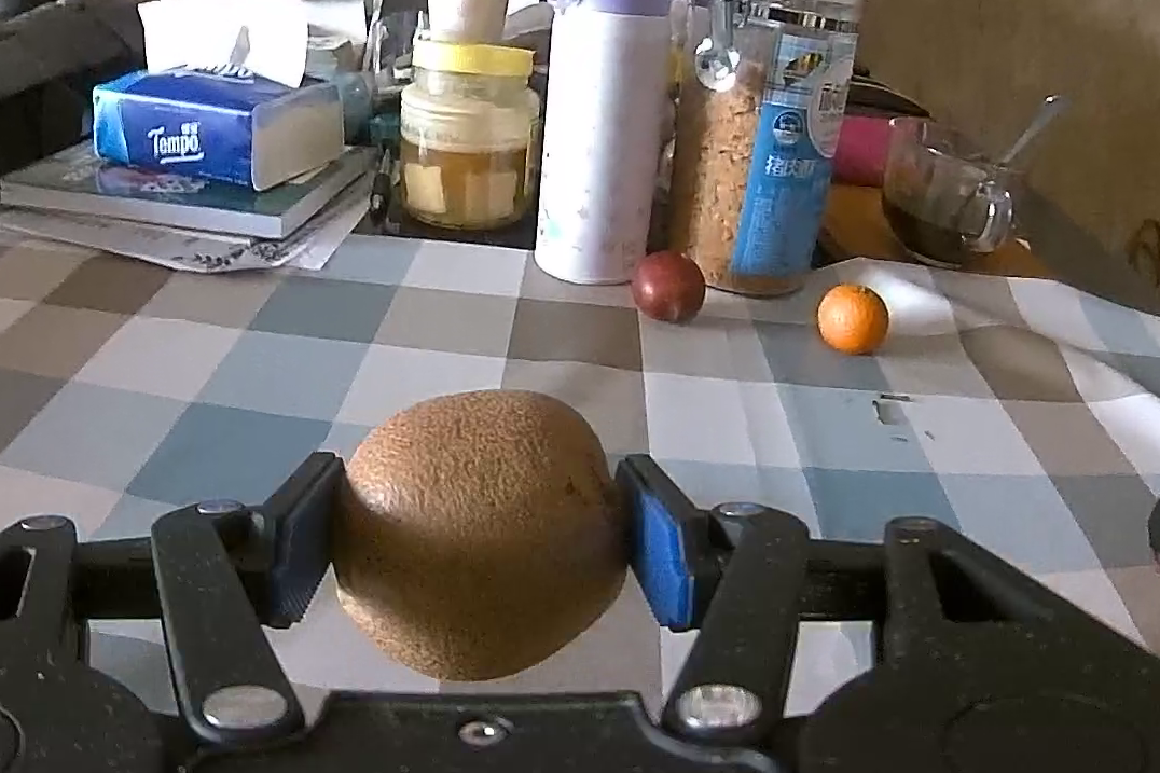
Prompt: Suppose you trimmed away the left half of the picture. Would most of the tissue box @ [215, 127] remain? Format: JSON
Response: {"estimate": "no"}

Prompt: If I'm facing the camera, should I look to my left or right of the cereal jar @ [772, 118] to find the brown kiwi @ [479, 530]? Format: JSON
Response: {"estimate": "right"}

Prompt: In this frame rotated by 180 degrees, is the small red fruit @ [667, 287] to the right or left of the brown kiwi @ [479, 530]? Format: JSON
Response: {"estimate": "left"}

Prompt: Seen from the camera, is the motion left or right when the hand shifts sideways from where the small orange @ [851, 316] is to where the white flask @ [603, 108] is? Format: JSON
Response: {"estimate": "left"}

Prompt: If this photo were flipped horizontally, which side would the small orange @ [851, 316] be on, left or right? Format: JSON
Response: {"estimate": "left"}

